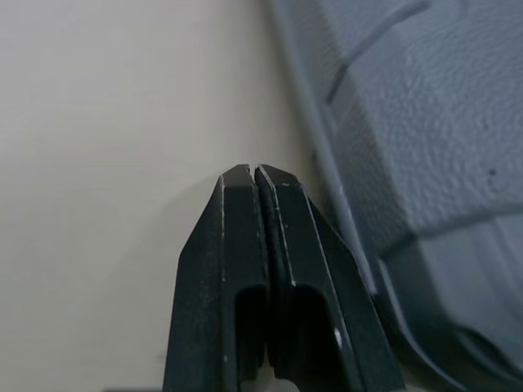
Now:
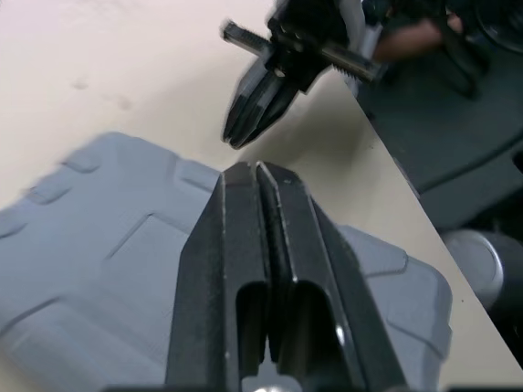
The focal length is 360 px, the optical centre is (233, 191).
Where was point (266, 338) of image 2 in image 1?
on the gripper
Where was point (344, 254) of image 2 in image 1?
on the gripper
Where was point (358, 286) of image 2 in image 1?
on the gripper
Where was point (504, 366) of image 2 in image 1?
out of view
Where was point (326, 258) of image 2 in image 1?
on the gripper
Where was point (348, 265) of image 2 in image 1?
on the gripper
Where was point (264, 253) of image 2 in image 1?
on the gripper
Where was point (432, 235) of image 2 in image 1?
out of view
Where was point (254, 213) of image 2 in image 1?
on the gripper
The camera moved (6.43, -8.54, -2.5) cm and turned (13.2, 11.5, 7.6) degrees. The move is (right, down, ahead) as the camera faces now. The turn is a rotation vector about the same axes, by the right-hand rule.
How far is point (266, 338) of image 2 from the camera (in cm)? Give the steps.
Same point in image 1: it moves with the camera, so can't triangulate
Depth ≈ 6.5 cm
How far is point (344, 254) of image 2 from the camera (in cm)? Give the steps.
Same point in image 1: it moves with the camera, so can't triangulate
Depth ≈ 6.4 cm
